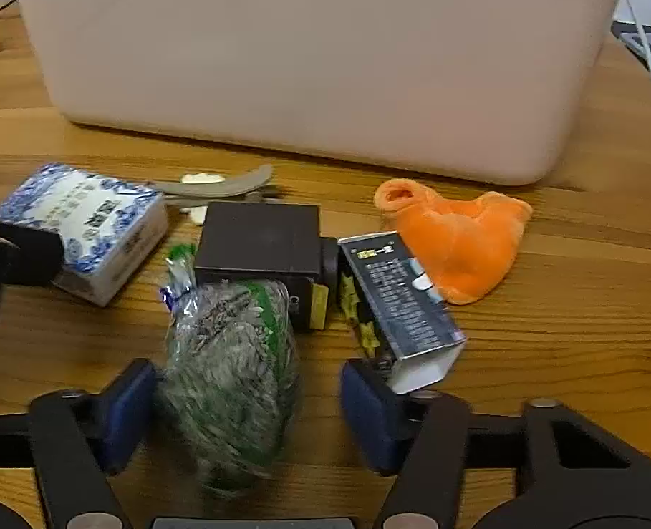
real distance the dark brown box at pixel (259,241) to point (477,331) - 88 mm
camera depth of the black-yellow carton at pixel (402,309) - 168 mm
camera distance difference point (611,210) vs the blue-white box at pixel (88,224) - 65 mm
real distance the beige bin at pixel (317,30) to the blue-white box at pixel (88,224) - 116 mm
estimated depth of the beige bin at pixel (317,30) - 195 mm
distance from camera to the dark brown box at pixel (259,241) - 173 mm
